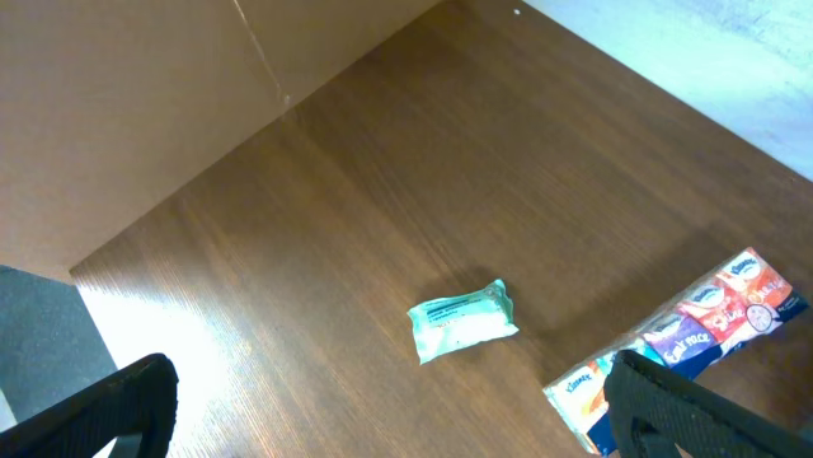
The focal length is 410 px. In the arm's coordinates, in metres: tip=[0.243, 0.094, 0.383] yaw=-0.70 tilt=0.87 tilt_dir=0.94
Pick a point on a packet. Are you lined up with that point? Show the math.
Packet: pixel (459, 322)
Where the gripper would land if it went straight down: (436, 404)
Error right in the image ≈ 0.027 m
Error up in the image ≈ 0.081 m
Image right, in the arm's axes = (cos(yaw), sin(yaw)) = (cos(-0.70), sin(-0.70)) = (0.765, -0.644)
Image up, in the arm's axes = (-sin(yaw), cos(yaw)) = (0.644, 0.765)
Move = error right × image right + error up × image up = 0.027 × (0.765, -0.644) + 0.081 × (0.644, 0.765) = (0.073, 0.045) m
Goal = tip + move = (0.243, 0.094) + (0.073, 0.045) = (0.316, 0.139) m
Length of the move = √(0.073² + 0.045²) = 0.086 m
Lined up (within 0.02 m)? 0.086 ≥ 0.02, so no
